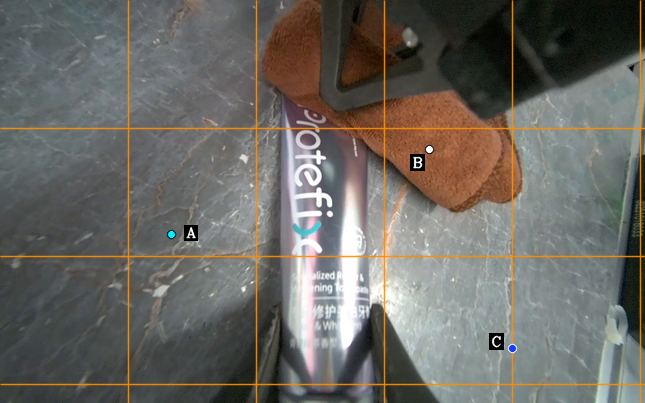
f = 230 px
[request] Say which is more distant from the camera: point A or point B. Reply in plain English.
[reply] Point B lies farther out.
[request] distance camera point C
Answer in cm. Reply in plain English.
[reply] Somewhere near 12.6 centimeters.
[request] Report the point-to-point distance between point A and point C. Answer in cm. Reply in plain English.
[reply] The distance is about 18.4 centimeters.
